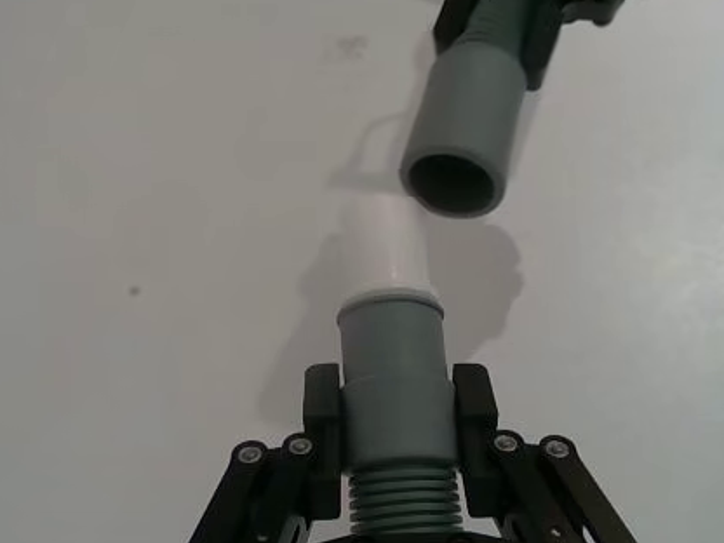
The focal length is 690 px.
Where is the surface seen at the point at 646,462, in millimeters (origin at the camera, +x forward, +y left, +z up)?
(260, -111, -74)

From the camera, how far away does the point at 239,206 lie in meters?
0.345

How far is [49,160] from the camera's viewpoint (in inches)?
14.49

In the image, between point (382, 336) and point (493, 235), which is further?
point (493, 235)

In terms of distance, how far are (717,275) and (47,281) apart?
308 millimetres

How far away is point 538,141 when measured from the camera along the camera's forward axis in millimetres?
356

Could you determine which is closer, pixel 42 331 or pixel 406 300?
pixel 406 300

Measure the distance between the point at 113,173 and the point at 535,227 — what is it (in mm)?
216

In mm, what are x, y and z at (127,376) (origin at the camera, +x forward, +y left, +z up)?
(292, 100, -45)

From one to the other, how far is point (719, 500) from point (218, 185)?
0.873 feet

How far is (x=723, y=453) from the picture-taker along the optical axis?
10.25 inches

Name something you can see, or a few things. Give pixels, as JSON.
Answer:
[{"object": "cuff", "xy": [463, 136]}]

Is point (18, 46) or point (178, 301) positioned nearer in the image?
point (178, 301)

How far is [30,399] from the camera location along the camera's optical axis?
288 mm

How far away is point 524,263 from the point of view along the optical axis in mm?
315

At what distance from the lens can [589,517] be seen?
11.9 centimetres

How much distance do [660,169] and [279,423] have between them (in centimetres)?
22.3

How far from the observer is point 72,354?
0.983ft
